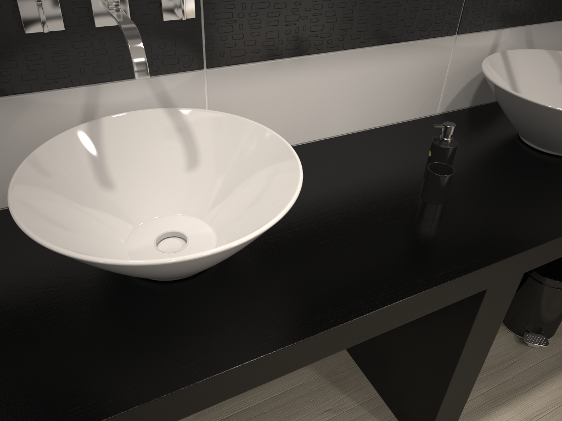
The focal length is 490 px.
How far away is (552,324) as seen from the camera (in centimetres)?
192

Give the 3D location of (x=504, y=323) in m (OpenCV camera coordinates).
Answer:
(0.93, 0.54, 2.04)

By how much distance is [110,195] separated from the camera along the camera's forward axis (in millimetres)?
1096

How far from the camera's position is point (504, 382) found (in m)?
1.81

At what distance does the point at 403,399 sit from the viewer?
1.61 meters

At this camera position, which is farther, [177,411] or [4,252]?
[4,252]

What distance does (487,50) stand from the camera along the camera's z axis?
66.3 inches

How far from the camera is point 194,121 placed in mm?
1189

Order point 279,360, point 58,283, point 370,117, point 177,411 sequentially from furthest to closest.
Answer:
point 370,117
point 58,283
point 279,360
point 177,411

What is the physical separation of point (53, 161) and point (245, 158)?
410 millimetres

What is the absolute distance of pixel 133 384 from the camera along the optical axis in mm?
810

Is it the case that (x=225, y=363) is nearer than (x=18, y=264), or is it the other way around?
(x=225, y=363)

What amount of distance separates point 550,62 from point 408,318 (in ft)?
3.86

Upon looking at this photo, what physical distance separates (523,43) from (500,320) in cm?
103

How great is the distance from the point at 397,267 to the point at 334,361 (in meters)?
0.93

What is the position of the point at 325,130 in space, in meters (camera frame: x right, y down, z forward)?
(0.14, -0.20, 1.53)

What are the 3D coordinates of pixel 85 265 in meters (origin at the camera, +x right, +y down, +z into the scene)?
(-0.42, 0.15, 1.04)

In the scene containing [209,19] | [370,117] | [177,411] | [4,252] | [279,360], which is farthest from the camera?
[370,117]

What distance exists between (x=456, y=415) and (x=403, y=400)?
166 mm

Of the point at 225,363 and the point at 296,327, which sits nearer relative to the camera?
the point at 225,363

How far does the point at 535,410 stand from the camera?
5.67 feet

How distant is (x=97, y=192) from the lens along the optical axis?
3.52 feet

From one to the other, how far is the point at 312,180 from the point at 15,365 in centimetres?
82
